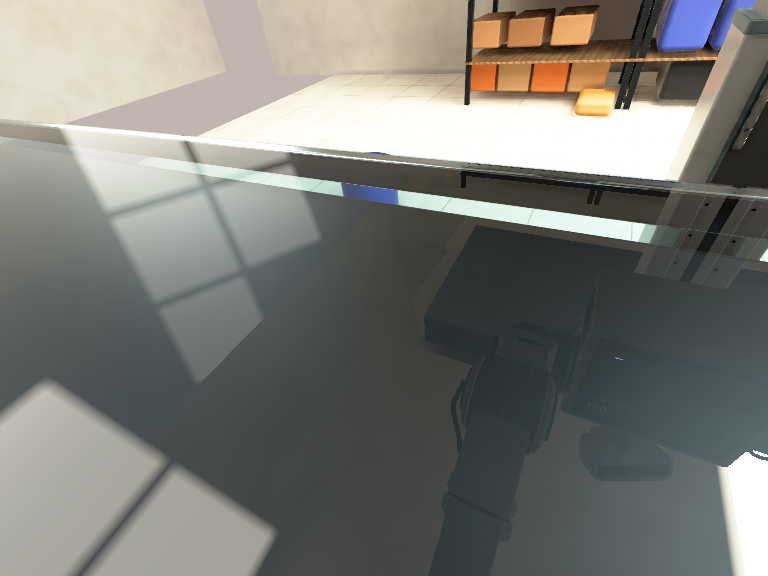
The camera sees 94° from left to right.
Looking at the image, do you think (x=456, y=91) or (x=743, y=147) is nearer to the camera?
(x=743, y=147)

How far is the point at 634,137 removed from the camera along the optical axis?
8.030 feet

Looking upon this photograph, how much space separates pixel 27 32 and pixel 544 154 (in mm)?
5813

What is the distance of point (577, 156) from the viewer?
231.8 cm

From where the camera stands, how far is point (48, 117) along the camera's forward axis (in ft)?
14.62

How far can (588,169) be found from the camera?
216.7 centimetres

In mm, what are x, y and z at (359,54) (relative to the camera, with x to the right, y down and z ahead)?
(-327, -3120, 4809)

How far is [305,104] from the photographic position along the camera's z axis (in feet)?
13.30

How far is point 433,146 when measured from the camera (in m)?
2.70

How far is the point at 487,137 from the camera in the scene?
2.73 meters

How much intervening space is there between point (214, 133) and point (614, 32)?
13.347 ft

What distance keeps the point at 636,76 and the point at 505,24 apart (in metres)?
1.20

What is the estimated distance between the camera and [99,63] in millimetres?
4779

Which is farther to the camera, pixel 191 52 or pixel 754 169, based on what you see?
pixel 191 52

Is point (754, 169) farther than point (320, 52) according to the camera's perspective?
No

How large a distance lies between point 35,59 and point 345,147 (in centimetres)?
432.2

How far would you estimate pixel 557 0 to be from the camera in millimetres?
3586

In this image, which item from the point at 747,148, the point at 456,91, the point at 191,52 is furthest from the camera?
the point at 191,52

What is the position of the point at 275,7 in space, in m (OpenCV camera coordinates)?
(-1.488, -3.846, 4.934)

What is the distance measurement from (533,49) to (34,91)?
5629 mm

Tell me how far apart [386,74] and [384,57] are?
194mm

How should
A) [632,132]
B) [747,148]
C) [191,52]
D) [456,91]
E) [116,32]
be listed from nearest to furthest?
1. [747,148]
2. [632,132]
3. [456,91]
4. [116,32]
5. [191,52]

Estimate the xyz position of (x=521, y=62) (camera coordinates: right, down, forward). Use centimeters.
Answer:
(113.8, -186.7, 298.0)
